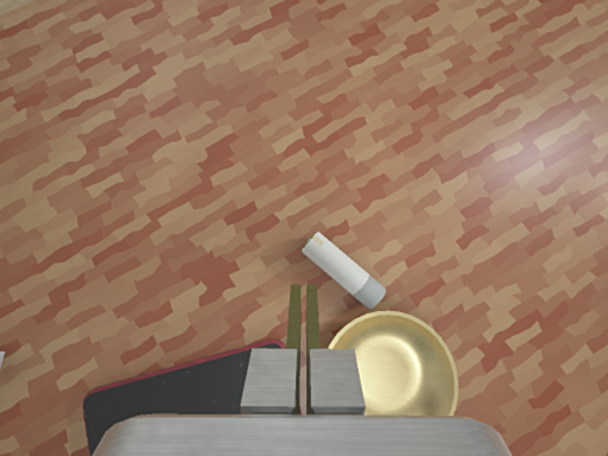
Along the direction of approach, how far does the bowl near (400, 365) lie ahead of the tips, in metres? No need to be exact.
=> The axial distance from the jaws to the bowl near (400, 365) is 0.04 metres.
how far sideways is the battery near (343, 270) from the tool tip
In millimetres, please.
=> The arm's lateral step to align the jaws with the battery near (343, 270) is 30 millimetres right.
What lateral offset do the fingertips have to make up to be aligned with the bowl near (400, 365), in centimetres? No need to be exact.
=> The side offset from the fingertips to the bowl near (400, 365) works out to 8 centimetres right.
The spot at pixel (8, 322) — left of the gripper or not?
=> Yes.
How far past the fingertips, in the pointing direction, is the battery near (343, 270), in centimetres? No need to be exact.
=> To be level with the battery near (343, 270), the gripper must still advance 7 centimetres.
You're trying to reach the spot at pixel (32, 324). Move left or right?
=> To center on the spot at pixel (32, 324), the arm must translate left.
